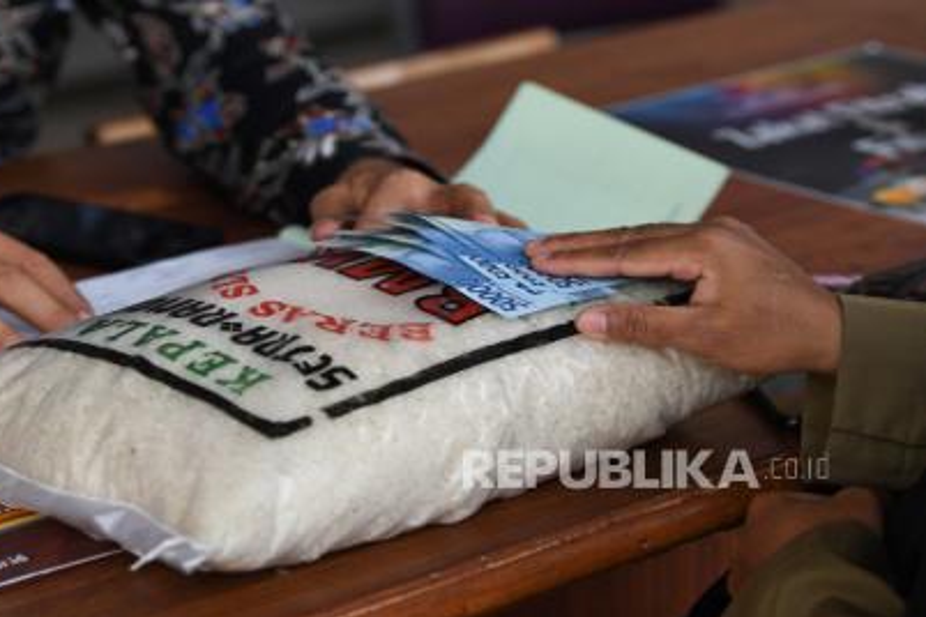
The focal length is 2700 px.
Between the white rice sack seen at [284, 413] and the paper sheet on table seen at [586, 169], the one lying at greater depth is the paper sheet on table.
